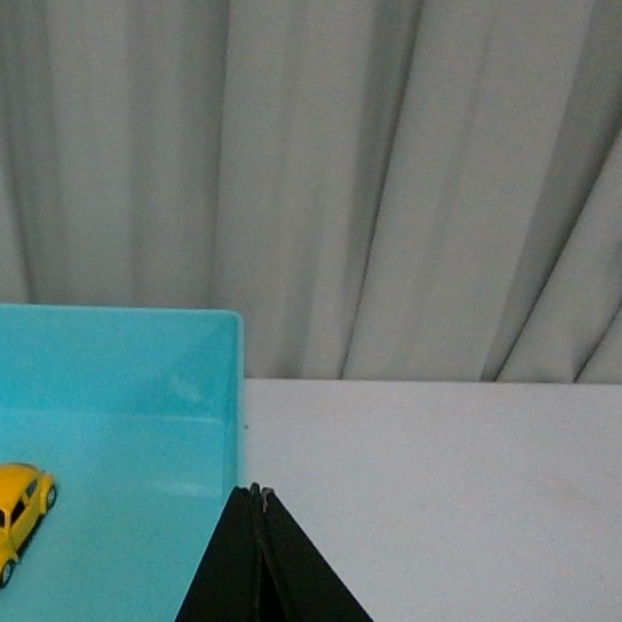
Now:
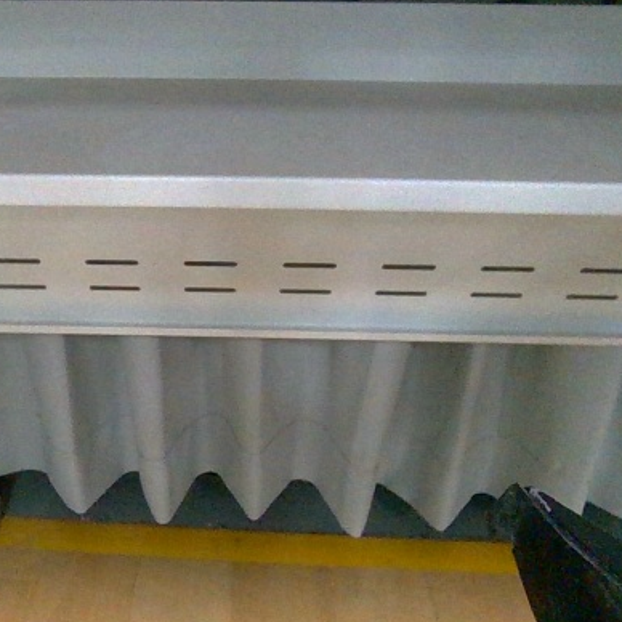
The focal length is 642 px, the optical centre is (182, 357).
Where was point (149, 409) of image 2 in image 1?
hidden
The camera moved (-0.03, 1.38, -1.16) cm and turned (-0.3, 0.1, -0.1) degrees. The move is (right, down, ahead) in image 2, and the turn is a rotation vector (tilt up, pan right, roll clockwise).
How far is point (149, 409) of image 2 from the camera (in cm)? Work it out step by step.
Same point in image 1: hidden, so can't triangulate
Depth by eye: about 70.5 cm
